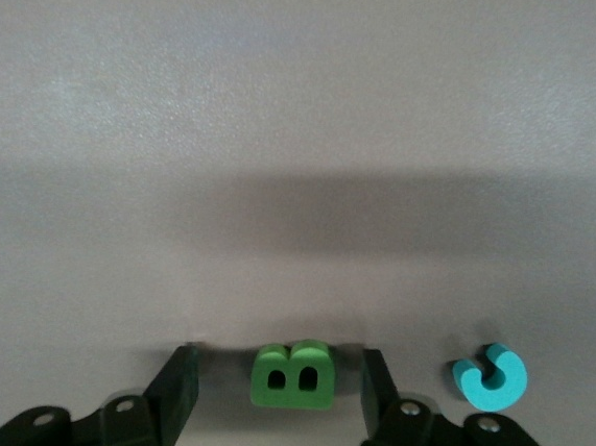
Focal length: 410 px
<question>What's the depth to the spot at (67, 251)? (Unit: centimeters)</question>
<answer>Depth: 14.9 cm.</answer>
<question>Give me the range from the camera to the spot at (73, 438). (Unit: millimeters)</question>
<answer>105 mm.</answer>
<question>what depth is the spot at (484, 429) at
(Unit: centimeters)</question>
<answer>That's 10.1 cm.</answer>
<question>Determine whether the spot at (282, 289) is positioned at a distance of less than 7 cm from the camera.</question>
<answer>no</answer>
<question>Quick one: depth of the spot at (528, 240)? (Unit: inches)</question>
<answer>Estimated at 5.9 in.</answer>
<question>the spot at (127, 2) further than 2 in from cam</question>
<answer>yes</answer>
